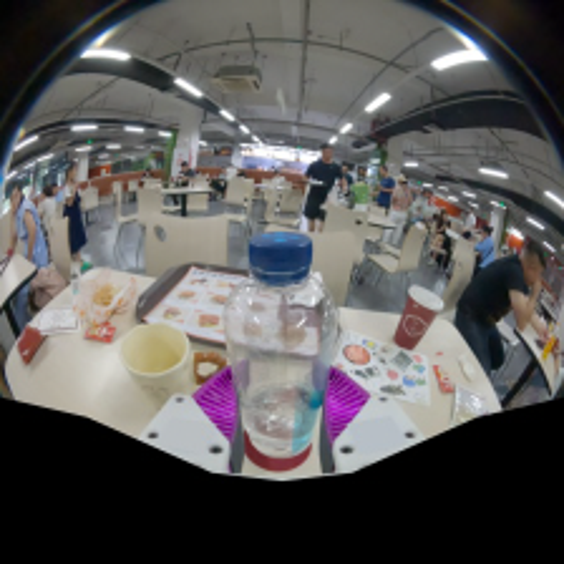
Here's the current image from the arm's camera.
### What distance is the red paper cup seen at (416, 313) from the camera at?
Its depth is about 38.2 centimeters.

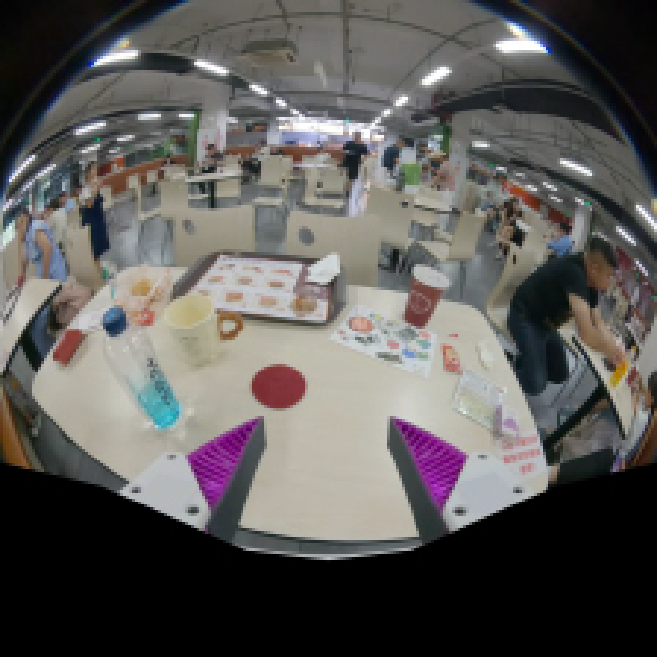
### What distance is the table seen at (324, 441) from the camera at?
Its depth is about 34.8 centimeters.

